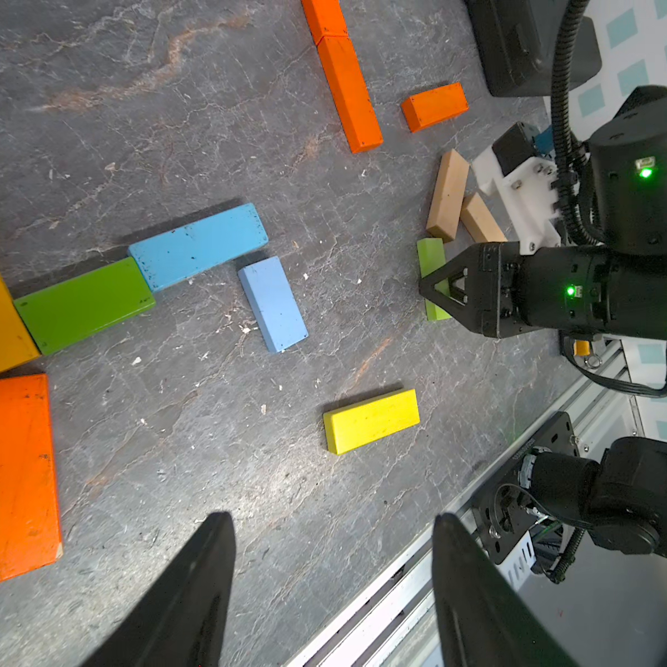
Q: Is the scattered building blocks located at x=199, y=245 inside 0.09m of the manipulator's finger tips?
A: No.
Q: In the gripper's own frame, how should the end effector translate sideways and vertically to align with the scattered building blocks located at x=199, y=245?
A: Left: 0.084m and up: 0.022m.
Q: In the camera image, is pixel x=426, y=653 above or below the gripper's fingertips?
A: Below.
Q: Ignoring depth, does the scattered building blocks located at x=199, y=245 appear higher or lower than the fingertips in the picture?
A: Higher.
